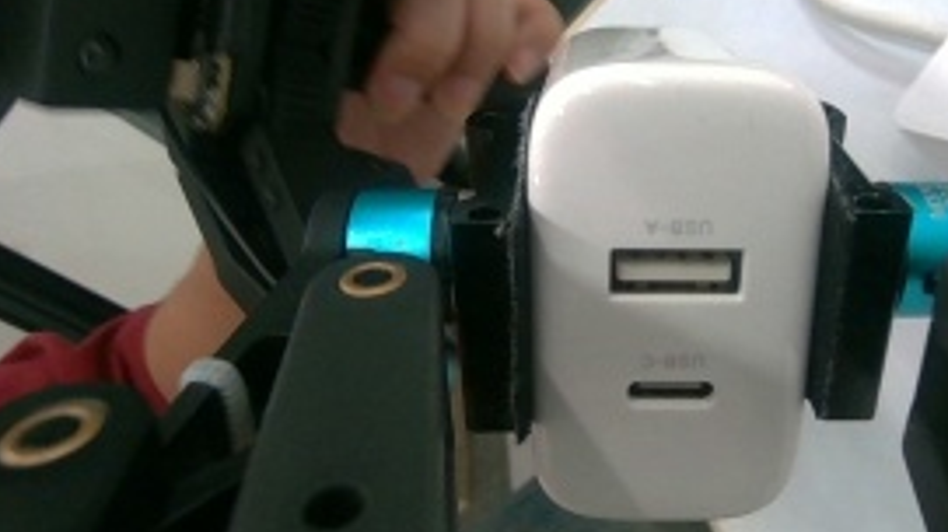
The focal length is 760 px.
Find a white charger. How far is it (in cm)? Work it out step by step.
Pixel: (673, 302)
Edges: (532, 268), (812, 283)
Apparent size = √((812 - 532)² + (283 - 268)²) = 280 px
Real size ≈ 3.3 cm
Depth = focal length · real size / apparent size = 760 · 3.3 / 280 = 9.0 cm
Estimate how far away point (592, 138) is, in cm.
8.5
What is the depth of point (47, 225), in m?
1.47
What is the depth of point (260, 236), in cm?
17.5
